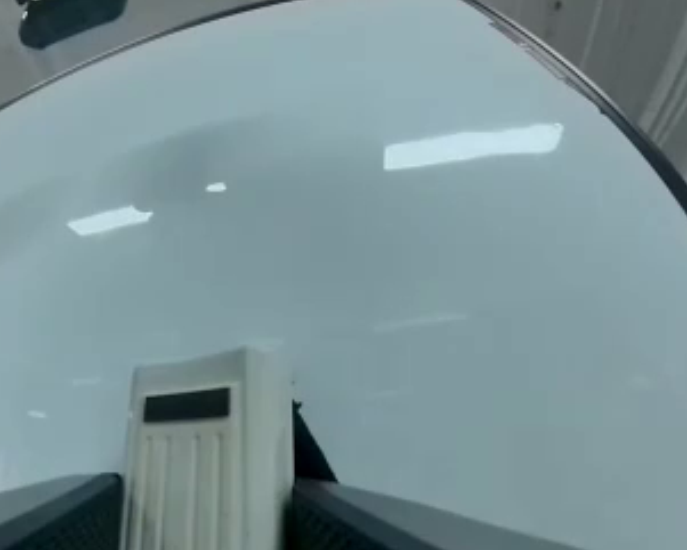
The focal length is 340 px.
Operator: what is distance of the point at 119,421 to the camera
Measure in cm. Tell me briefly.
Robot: 12.3 centimeters, roughly.
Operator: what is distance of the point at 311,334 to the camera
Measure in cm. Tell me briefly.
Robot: 15.3 centimeters, roughly.
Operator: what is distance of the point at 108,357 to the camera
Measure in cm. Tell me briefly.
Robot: 14.0 centimeters, roughly.
